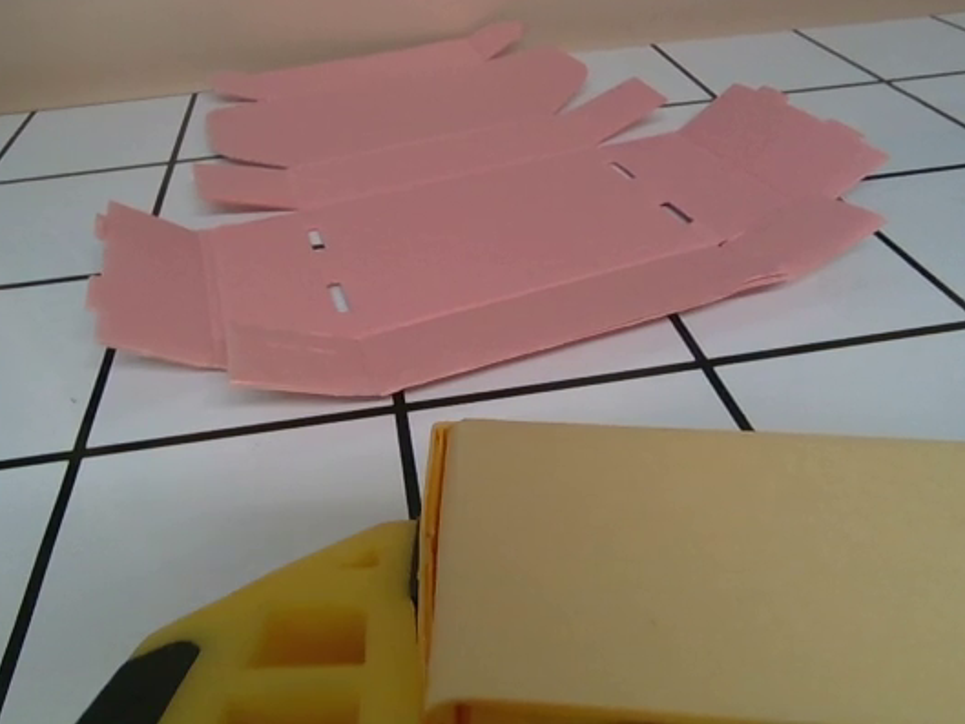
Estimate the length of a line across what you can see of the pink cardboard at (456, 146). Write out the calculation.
Actual size ≈ 22.5 cm
Edges: (202, 196), (655, 108)
Apparent size = √((655 - 202)² + (196 - 108)²) = 461 px
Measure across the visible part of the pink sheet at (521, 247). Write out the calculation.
Actual size ≈ 28.5 cm
Edges: (100, 328), (835, 188)
Apparent size = √((835 - 100)² + (328 - 188)²) = 748 px
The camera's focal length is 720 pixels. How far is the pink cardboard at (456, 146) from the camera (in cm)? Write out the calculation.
Distance from the camera = focal length × actual size / apparent size = 720 × 22.5 / 461 = 35.1 cm
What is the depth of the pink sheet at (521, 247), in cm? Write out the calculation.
Distance from the camera = focal length × actual size / apparent size = 720 × 28.5 / 748 = 27.4 cm
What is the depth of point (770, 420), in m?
0.214
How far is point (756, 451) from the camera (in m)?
0.075
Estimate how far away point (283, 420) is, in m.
0.225
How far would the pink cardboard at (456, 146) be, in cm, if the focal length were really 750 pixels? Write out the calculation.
Distance from the camera = focal length × actual size / apparent size = 750 × 22.5 / 461 = 36.6 cm
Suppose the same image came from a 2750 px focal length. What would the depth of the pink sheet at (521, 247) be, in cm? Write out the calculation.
Distance from the camera = focal length × actual size / apparent size = 2750 × 28.5 / 748 = 104.8 cm
